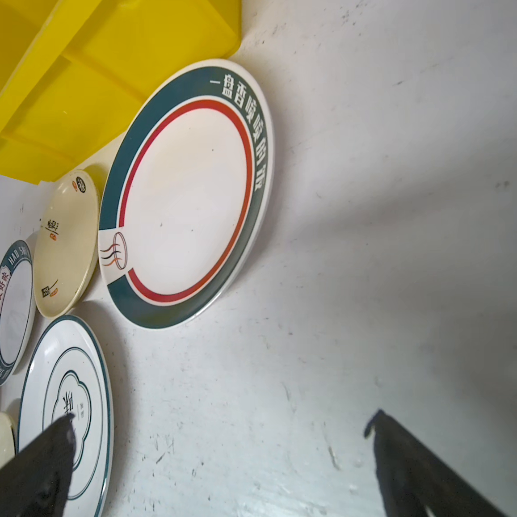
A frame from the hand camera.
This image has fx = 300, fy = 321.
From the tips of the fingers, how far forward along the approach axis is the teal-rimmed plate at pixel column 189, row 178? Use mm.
164

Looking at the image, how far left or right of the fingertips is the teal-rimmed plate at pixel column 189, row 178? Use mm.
left 24

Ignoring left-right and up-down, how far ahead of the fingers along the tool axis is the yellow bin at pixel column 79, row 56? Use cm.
19.0

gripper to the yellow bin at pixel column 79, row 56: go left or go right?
left

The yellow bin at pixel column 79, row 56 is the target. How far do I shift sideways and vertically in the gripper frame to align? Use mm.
left 100, up 112

